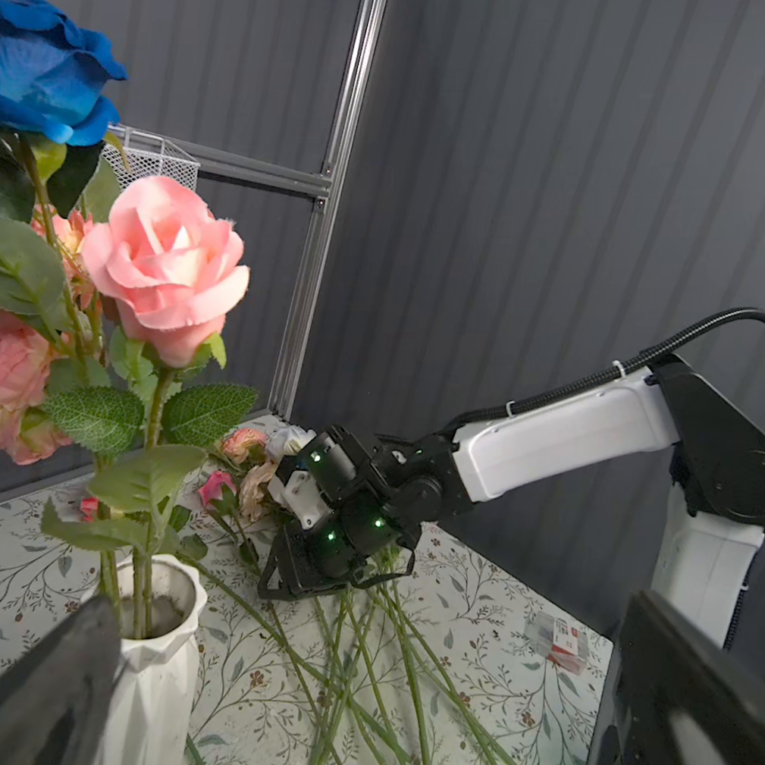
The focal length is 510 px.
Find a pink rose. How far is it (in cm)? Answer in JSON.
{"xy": [164, 255], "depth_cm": 17.3}
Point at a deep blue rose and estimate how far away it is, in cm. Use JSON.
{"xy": [12, 68], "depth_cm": 19.0}
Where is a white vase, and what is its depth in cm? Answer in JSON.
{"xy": [144, 738], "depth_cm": 29.8}
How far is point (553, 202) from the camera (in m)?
0.78
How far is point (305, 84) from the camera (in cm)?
87.6
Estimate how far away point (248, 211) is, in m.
0.88
